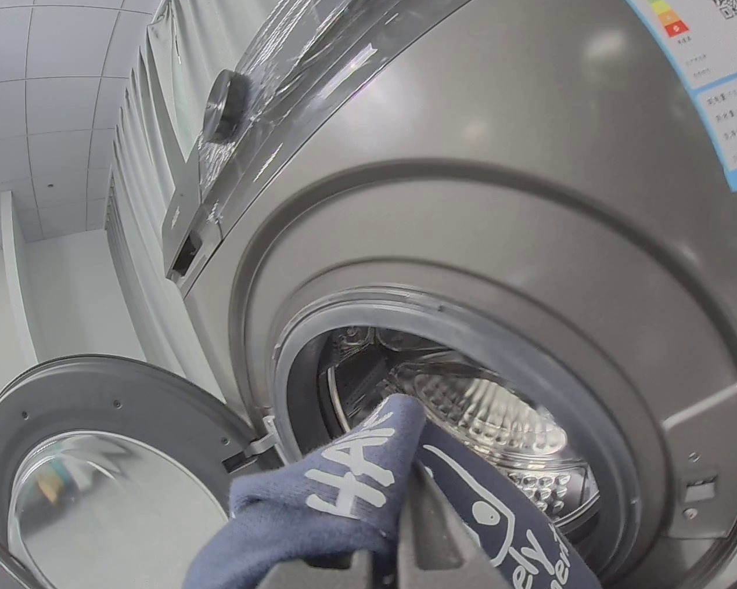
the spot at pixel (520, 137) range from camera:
9.9 cm
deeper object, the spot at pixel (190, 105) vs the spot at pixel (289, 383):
The spot at pixel (190, 105)
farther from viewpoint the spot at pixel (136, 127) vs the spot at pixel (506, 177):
The spot at pixel (136, 127)
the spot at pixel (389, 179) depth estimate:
14.1 cm
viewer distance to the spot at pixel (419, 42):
10.7 cm
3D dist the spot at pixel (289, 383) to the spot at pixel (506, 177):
24.9 cm
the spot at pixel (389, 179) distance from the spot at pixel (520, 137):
6.4 cm
